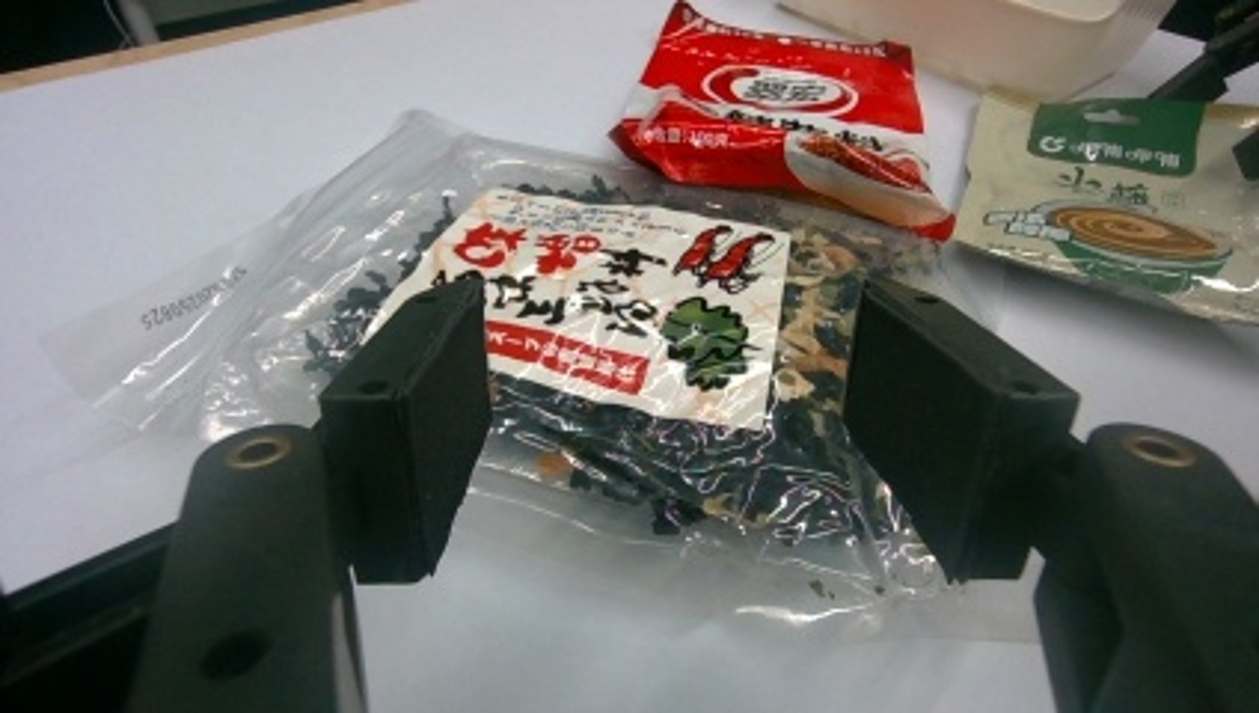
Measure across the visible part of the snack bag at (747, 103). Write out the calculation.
True size ≈ 15.3 cm
Opposite edges: (643, 80), (921, 142)
Size in the image = √((921 - 643)² + (142 - 80)²) = 285 px
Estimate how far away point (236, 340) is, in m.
0.20
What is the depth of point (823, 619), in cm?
16.1
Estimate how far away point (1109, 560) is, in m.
0.06
